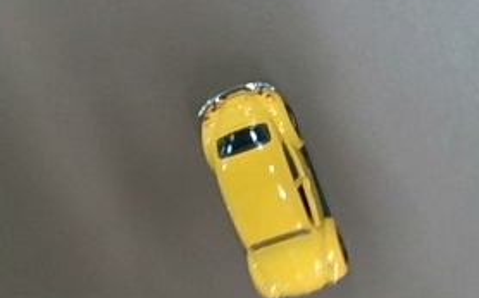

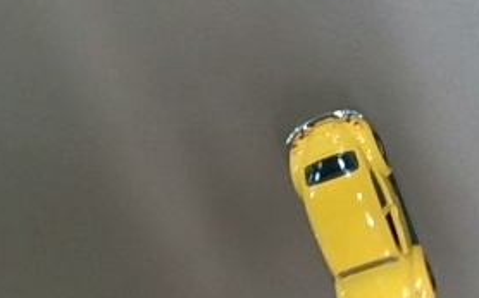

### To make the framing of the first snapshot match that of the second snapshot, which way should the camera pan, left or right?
Left.

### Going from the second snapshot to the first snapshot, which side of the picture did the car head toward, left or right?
Left.

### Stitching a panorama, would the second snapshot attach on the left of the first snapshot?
Yes.

